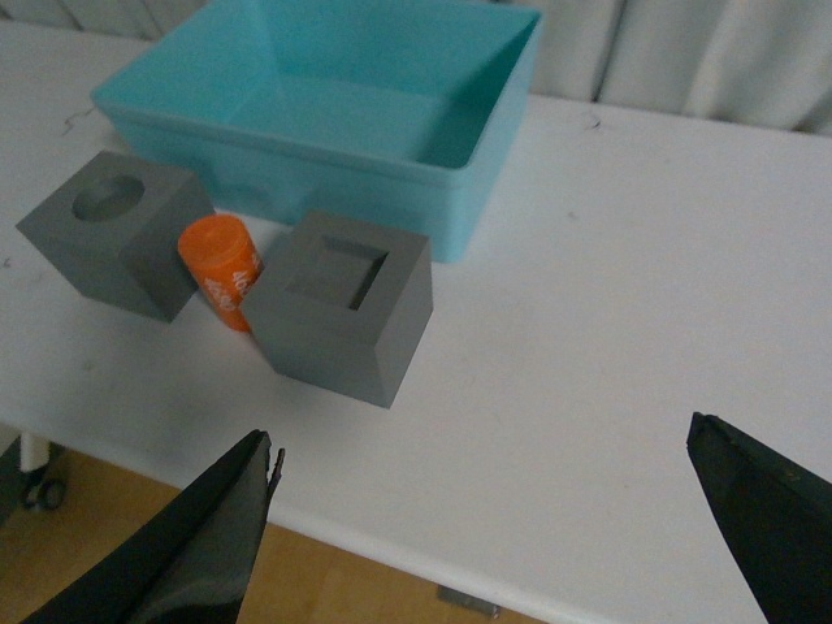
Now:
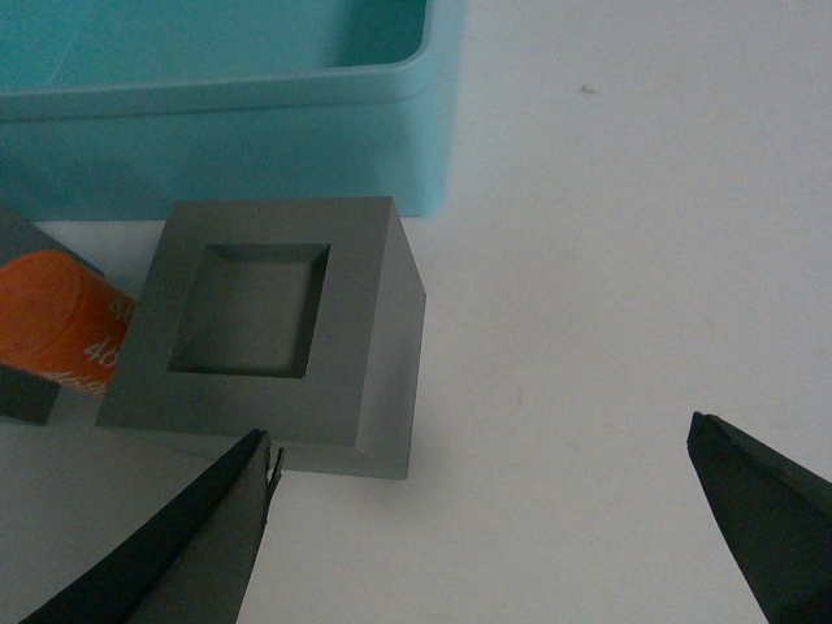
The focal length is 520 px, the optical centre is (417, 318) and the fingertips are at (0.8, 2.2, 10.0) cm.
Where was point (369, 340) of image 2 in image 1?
[396, 301]
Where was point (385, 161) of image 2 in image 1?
[431, 221]
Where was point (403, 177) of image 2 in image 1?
[439, 233]
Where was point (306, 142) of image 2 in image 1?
[386, 197]
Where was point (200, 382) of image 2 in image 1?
[302, 299]
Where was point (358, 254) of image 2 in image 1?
[402, 259]
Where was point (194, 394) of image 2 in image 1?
[297, 304]
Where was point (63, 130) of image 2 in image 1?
[237, 153]
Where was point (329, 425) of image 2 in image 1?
[364, 333]
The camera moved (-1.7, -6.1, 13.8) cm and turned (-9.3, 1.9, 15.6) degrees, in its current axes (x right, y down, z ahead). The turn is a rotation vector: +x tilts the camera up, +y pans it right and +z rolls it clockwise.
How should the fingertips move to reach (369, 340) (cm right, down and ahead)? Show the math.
In image 1: (396, 301)
Lens distortion: small
Without the rotation = (396, 301) rotated by (9.3, -1.9, -15.6) degrees = (363, 225)
Parallax in y = 225 - 340 = -115 px
Pixels from centre = 225 - 318 = -93 px
Depth = (focal length * move down - pixels from centre * move ahead) / parallax = (520 * (-6.1) - (-93) * 13.8) / (-115) = (-3172 - (-1283.4)) / (-115) = -1888.6 / (-115) = 16.4 cm
Right of the camera = (x - centre x) * depth / focal length = (369 - 417) * 16.4 / 520 = -1.5 cm
Down from the camera = (y - centre y) * depth / focal length = (340 - 318) * 16.4 / 520 = 0.7 cm
Offset = (right, down, depth) - fingertips = (-1.5, 0.7, 16.4) - (0.8, 2.2, 10.0) = (-2.3, -1.5, 6.4) cm
Between the fingers? no
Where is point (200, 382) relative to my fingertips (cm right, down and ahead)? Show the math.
In image 1: (302, 299)
Lens distortion: small
Without the rotation = (302, 299) rotated by (9.3, -1.9, -15.6) degrees = (270, 249)
Parallax in y = 249 - 382 = -133 px
Pixels from centre = 249 - 318 = -69 px
Depth = (focal length * move down - pixels from centre * move ahead) / parallax = (520 * (-6.1) - (-69) * 13.8) / (-133) = (-3172 - (-952.2)) / (-133) = -2219.8 / (-133) = 16.7 cm
Right of the camera = (x - centre x) * depth / focal length = (200 - 417) * 16.7 / 520 = -7.0 cm
Down from the camera = (y - centre y) * depth / focal length = (382 - 318) * 16.7 / 520 = 2.1 cm
Offset = (right, down, depth) - fingertips = (-7.0, 2.1, 16.7) - (0.8, 2.2, 10.0) = (-7.8, -0.1, 6.7) cm
Between the fingers? no
